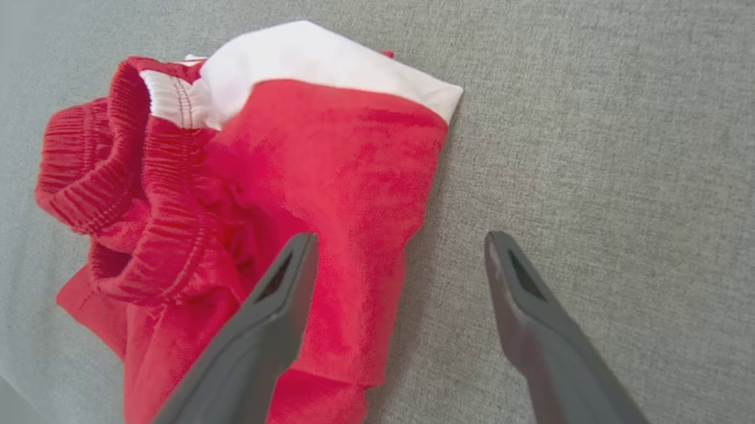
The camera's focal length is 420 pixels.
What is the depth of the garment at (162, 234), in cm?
15.2
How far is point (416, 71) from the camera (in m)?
0.15
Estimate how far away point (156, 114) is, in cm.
14.9
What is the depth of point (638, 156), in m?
0.13
